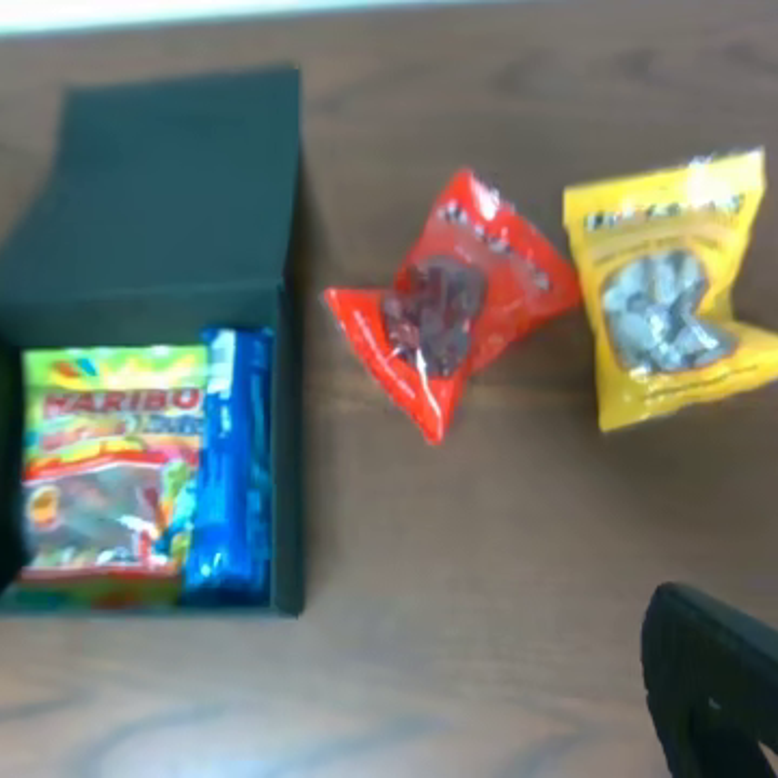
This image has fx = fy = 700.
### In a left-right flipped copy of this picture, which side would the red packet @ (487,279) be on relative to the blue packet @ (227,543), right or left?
left

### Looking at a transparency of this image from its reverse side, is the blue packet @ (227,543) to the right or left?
right

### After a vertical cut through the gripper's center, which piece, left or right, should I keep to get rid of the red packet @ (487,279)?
left

